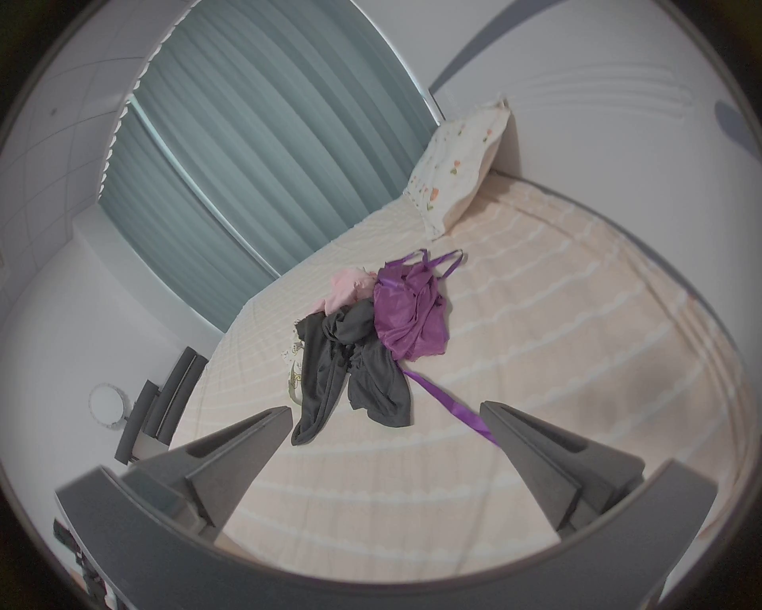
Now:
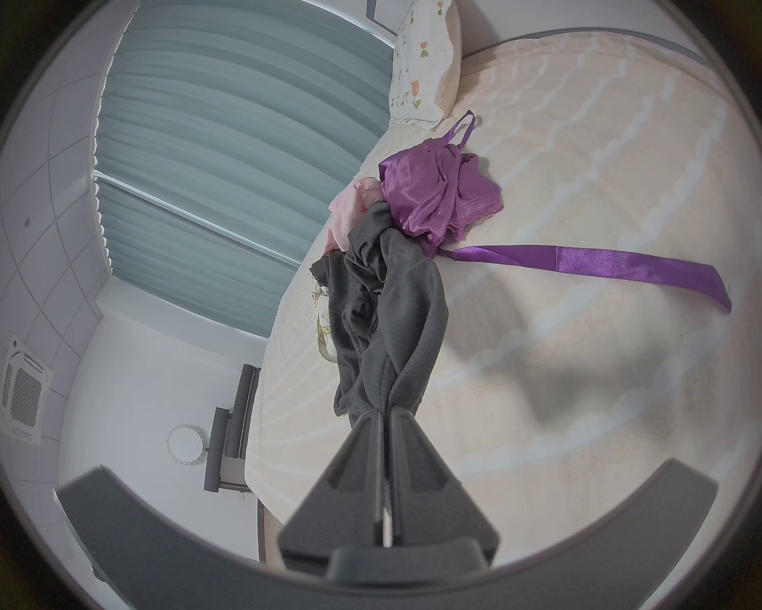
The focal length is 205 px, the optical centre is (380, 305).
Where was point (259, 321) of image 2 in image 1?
[218, 311]
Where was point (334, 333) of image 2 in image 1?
[303, 381]
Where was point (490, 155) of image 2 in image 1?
[455, 304]
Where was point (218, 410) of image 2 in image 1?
[148, 383]
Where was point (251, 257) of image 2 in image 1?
[234, 250]
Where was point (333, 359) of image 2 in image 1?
[299, 401]
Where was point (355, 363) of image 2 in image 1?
[315, 411]
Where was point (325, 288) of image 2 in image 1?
[304, 343]
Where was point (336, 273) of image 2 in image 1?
[319, 339]
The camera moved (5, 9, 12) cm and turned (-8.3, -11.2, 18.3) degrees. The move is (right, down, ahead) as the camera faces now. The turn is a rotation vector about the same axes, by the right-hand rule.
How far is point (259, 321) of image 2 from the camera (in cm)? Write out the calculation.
In image 1: (218, 311)
Lens distortion: too large to triangulate
Depth by eye ≈ 250.6 cm
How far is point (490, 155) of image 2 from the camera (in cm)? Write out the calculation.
In image 1: (455, 304)
Lens distortion: too large to triangulate
Depth by eye ≈ 22.0 cm
